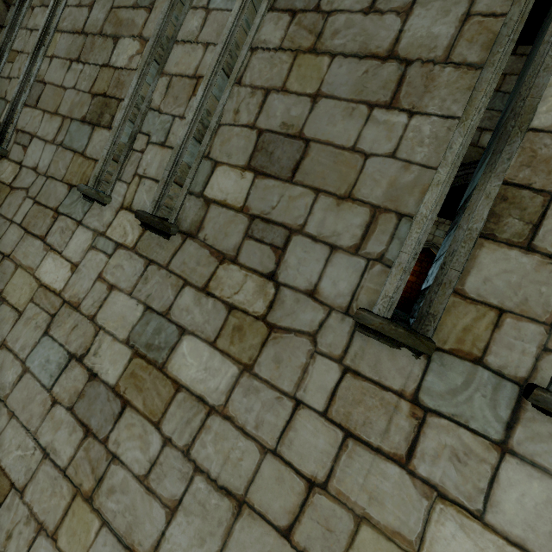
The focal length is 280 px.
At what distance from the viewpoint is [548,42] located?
169cm

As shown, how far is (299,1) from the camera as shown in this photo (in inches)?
93.9

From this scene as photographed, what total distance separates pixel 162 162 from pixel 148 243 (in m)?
0.82

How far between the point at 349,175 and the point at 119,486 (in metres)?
2.81

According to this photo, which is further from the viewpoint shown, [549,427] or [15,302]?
[15,302]

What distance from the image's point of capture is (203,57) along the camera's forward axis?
2.71 meters

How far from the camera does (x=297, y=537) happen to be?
1.61 m

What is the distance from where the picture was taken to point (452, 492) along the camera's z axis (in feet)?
4.87

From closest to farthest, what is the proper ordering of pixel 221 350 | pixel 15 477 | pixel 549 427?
pixel 549 427 → pixel 221 350 → pixel 15 477

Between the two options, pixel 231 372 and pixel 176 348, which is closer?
pixel 231 372

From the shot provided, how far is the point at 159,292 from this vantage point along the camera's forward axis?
2.39m

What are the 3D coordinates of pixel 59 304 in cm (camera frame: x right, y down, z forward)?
(-209, 27, 267)

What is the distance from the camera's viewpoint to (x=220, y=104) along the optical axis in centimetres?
252

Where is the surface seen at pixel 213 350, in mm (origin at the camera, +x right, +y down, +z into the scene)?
(-474, 566, 2094)

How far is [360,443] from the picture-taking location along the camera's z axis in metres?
1.67

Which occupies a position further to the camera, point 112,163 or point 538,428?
point 112,163

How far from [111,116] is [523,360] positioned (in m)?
4.21

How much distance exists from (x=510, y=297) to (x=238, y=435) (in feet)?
6.20

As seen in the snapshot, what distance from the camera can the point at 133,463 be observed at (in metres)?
2.01

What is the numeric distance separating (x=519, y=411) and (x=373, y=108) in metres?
2.13

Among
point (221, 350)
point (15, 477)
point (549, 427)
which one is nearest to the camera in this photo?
point (549, 427)

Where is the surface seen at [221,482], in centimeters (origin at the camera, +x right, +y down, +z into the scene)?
(-36, 136, 181)

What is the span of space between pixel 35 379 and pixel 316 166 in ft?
10.1
